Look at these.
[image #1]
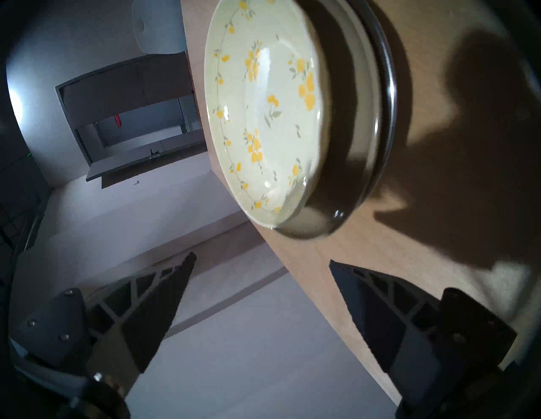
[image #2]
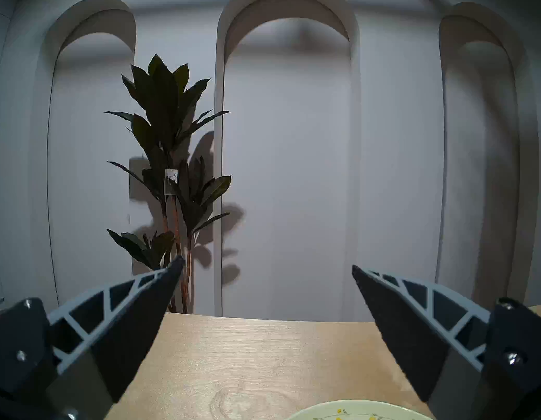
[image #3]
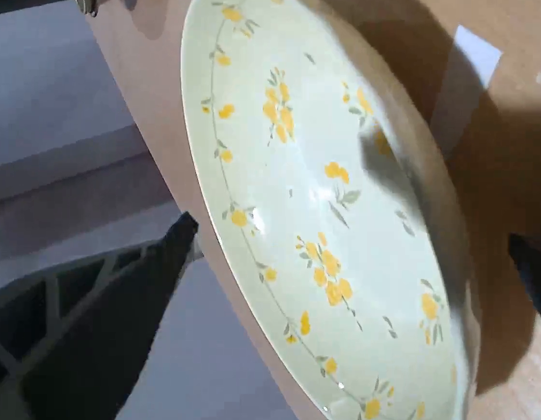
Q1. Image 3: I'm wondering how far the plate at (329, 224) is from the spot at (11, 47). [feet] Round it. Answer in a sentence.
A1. The real-world distance between the spot at (11, 47) and the plate at (329, 224) is approximately 11 ft.

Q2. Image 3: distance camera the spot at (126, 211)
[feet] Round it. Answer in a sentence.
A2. The spot at (126, 211) appears at a camera distance of 7 ft.

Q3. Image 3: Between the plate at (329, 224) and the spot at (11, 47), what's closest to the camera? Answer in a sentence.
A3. Of the plate at (329, 224) and the spot at (11, 47), the shallower in depth is the plate at (329, 224).

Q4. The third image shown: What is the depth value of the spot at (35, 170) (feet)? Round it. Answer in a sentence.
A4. The spot at (35, 170) lies at roughly 7 ft from the camera.

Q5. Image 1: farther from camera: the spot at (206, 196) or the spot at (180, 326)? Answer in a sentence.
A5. Ranking the spot at (206, 196) and the spot at (180, 326) by depth, the farther comes out as the spot at (206, 196).

